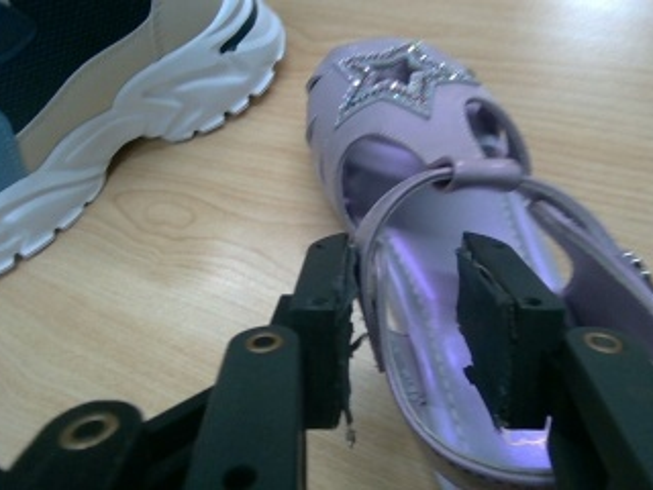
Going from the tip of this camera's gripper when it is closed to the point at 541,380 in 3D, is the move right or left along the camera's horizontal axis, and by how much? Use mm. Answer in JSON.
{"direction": "right", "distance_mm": 17}

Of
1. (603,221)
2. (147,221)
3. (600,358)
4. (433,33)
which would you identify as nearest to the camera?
(600,358)

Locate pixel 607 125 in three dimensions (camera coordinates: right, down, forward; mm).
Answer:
(115, -49, 171)

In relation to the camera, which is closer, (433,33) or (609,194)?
(609,194)

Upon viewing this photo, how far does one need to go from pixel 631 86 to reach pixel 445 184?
136 mm

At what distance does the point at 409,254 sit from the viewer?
0.430 feet

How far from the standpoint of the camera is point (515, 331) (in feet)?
0.235

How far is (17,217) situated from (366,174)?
14.8 centimetres

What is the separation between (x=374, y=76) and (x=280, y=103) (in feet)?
0.279

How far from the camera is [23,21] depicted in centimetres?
15.7

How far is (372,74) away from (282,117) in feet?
0.253

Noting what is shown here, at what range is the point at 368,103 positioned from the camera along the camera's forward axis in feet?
0.449

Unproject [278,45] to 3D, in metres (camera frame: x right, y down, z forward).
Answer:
(-0.023, -0.097, 0.217)

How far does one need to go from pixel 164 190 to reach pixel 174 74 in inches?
1.98

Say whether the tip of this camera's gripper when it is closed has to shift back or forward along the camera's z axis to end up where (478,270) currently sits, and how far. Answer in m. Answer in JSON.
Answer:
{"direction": "back", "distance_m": 0.024}

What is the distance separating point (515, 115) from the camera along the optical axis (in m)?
0.184

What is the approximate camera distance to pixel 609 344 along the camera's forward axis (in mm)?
65

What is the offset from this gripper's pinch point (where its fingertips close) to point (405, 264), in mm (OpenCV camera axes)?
(4, 0, 20)

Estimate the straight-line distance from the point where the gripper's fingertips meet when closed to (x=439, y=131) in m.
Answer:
0.041

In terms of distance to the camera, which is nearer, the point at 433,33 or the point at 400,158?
the point at 400,158

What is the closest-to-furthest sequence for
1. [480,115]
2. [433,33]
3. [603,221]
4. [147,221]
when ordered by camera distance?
[480,115] < [603,221] < [147,221] < [433,33]

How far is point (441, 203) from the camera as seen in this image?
0.421 ft

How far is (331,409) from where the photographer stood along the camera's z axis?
7.7 centimetres

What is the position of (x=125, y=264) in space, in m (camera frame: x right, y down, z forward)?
(-0.082, 0.008, 0.189)

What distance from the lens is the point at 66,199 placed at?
7.95 inches

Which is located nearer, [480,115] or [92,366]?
[480,115]

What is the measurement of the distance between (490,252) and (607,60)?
159mm
